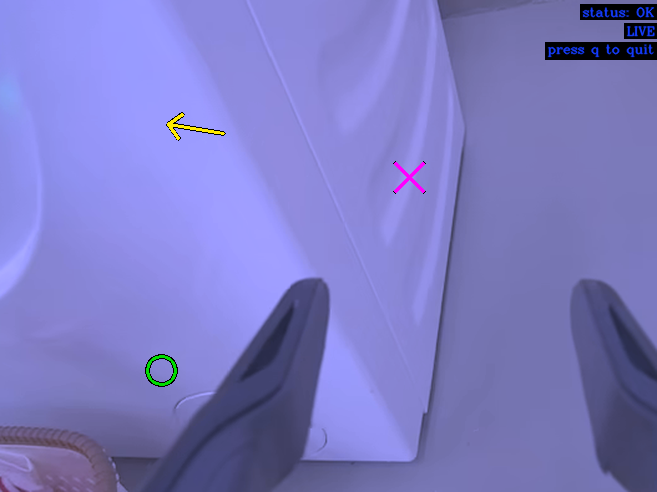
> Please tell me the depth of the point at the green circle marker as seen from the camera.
As far as I can tell, the point at the green circle marker is 399 mm from the camera.
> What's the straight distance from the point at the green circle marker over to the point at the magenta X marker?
The direct distance between the point at the green circle marker and the point at the magenta X marker works out to 210 mm.
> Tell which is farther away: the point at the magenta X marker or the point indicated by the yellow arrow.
Between the point indicated by the yellow arrow and the point at the magenta X marker, the one that lies farther from the camera is the point at the magenta X marker.
